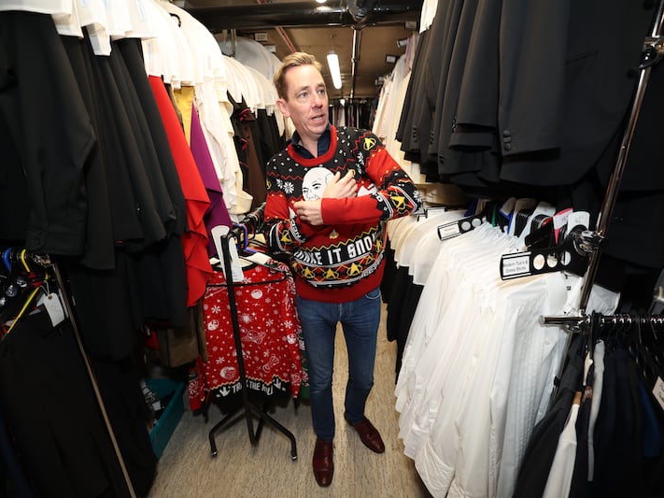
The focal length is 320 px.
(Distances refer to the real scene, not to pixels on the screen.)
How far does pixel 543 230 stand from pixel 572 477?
644 mm

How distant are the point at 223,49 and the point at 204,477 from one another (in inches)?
127

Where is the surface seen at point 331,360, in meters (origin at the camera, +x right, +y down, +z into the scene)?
(-0.01, 0.53, 1.53)

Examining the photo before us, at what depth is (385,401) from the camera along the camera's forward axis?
2.05 m

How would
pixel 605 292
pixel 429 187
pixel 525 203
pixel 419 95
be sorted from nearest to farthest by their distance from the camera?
pixel 605 292 < pixel 525 203 < pixel 419 95 < pixel 429 187

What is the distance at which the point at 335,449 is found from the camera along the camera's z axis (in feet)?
5.75

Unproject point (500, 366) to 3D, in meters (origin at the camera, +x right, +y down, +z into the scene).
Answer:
(0.46, 0.32, 0.89)

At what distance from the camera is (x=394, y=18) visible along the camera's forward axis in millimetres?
2301

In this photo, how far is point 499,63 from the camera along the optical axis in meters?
0.82

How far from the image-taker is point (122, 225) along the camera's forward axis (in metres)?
1.00

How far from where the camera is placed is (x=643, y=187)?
0.81 metres

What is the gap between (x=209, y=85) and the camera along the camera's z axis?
5.53ft

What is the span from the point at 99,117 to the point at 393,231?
174 cm

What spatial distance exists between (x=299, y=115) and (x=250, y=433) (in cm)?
163

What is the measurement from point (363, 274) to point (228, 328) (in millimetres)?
825

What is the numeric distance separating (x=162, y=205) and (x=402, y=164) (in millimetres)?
1542

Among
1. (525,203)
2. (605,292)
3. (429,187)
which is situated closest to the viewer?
(605,292)

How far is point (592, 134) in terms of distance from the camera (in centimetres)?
77

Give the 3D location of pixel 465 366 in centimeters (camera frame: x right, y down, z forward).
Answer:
(41, 37, 101)

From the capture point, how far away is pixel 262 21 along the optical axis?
7.81 feet

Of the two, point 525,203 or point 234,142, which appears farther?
point 234,142

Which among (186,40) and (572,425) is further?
(186,40)

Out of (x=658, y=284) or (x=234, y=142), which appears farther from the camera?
(x=234, y=142)
